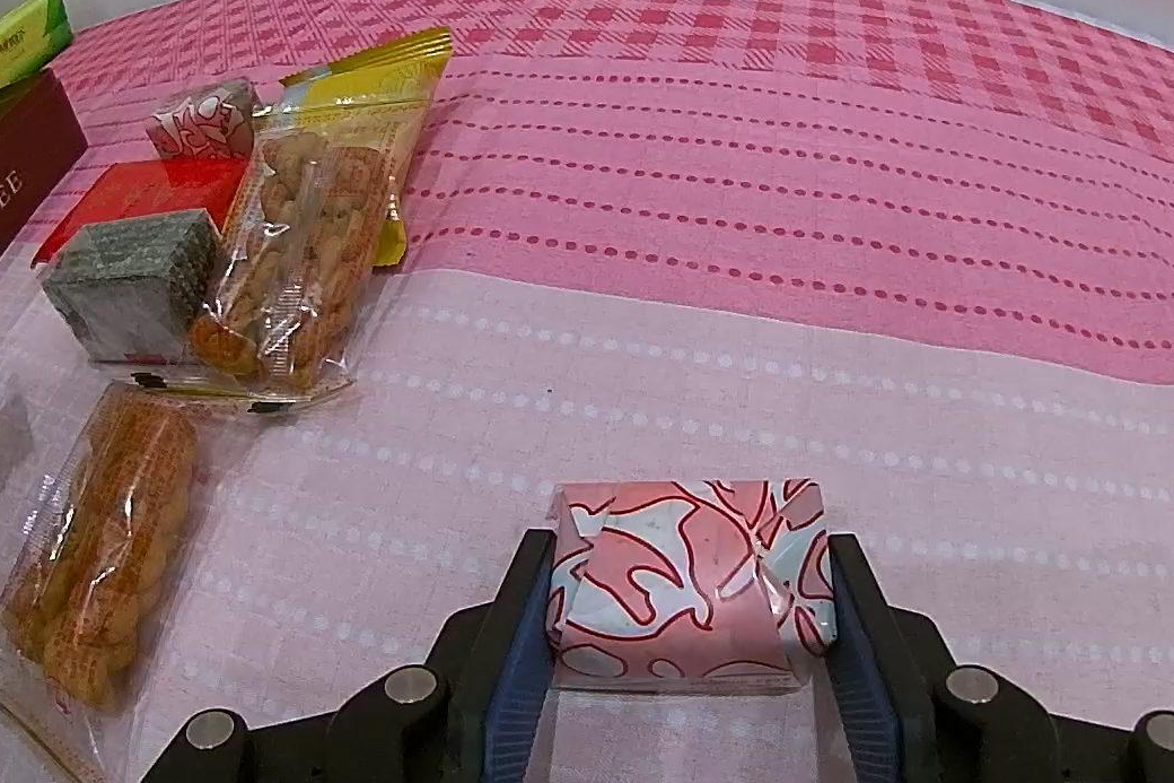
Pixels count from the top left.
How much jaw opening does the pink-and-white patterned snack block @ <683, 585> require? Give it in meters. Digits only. 0.043
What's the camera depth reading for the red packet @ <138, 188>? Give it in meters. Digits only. 0.191
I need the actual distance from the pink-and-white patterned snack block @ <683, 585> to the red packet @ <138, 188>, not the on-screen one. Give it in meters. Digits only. 0.243
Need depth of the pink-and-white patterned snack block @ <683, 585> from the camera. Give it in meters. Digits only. 0.100
